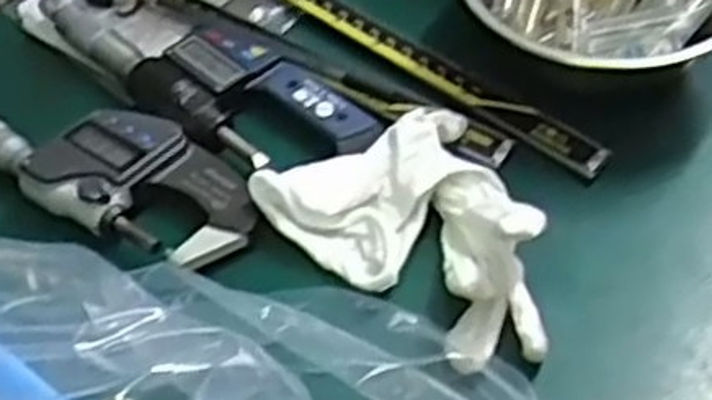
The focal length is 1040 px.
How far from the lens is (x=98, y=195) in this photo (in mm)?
405

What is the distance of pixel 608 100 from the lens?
17.09 inches

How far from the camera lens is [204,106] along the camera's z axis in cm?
44.3

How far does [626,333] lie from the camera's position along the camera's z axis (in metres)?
0.37

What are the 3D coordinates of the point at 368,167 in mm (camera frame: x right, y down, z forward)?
(5, -13, 410)

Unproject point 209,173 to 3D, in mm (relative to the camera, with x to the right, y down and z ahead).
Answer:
(-59, -11, 423)

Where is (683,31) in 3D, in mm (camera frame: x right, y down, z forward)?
(137, -70, 429)

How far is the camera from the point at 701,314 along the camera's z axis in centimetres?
37.9

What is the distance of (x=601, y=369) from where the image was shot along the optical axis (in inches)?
14.25

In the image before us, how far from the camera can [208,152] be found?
1.414 ft

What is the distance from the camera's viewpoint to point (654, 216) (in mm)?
399

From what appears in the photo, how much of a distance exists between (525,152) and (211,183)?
12.9 cm

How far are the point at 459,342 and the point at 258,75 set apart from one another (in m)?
0.16

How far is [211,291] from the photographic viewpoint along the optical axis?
345 millimetres
